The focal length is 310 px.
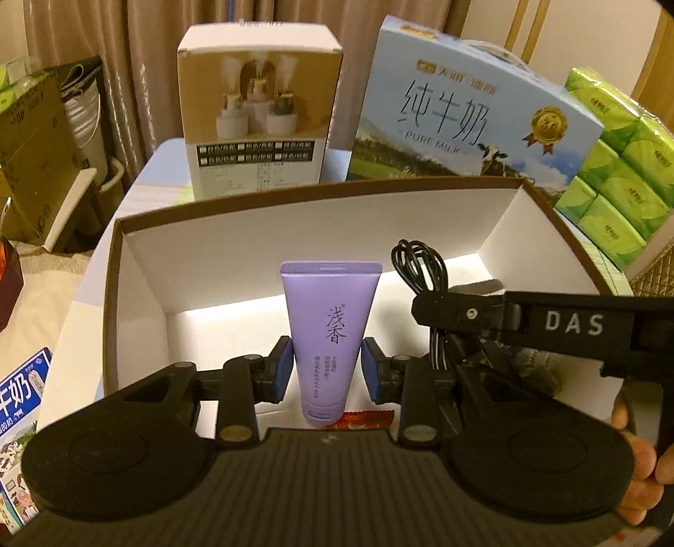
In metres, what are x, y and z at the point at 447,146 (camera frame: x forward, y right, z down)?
(0.310, 0.130, -0.133)

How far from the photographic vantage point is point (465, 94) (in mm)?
258

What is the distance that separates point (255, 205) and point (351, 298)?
9.0 centimetres

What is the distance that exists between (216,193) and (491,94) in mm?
298

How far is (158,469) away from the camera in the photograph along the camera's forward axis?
4.4 cm

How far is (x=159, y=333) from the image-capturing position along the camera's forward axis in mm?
208

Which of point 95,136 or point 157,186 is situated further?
point 95,136

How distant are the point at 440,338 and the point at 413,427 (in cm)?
9.7

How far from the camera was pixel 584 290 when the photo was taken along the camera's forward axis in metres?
0.210

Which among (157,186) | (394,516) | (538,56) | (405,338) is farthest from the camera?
(538,56)

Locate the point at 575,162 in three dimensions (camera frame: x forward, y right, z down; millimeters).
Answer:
(270, 290, -125)

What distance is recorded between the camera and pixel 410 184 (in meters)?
0.217

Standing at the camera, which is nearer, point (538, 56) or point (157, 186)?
point (157, 186)

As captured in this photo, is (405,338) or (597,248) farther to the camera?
(597,248)

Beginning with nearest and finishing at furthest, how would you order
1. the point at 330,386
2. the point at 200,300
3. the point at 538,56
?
the point at 330,386 → the point at 200,300 → the point at 538,56

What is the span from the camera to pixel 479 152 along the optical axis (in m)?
0.304

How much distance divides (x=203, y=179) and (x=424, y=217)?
20.7 cm

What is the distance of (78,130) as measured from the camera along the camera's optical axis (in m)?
0.777

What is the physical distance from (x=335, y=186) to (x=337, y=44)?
134 millimetres

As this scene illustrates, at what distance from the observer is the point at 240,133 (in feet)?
0.820

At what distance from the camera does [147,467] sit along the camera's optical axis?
4.4 cm

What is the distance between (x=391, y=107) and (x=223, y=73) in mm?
172

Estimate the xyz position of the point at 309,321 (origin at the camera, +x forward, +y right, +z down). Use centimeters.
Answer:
(13.9, -0.9, 2.4)
